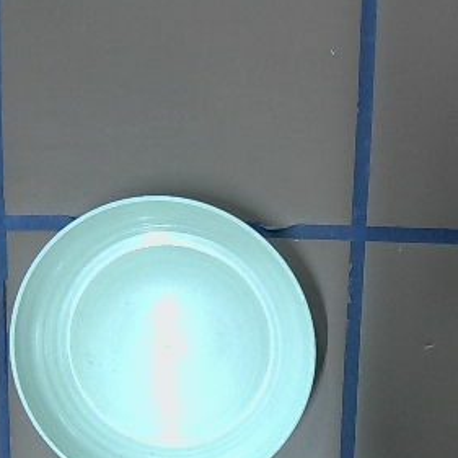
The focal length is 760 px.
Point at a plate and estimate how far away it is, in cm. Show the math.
Location: (163, 349)
Opposite edges: (52, 238), (271, 457)
Apparent size = sqrt((271 - 52)**2 + (457 - 238)**2) = 310 px
Real size ~ 20.0 cm
Distance from the camera = focal length * real size / apparent size = 760 * 20.0 / 310 = 49.0 cm
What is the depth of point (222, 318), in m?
0.505
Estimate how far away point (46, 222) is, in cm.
50.5
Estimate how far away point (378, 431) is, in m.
0.520
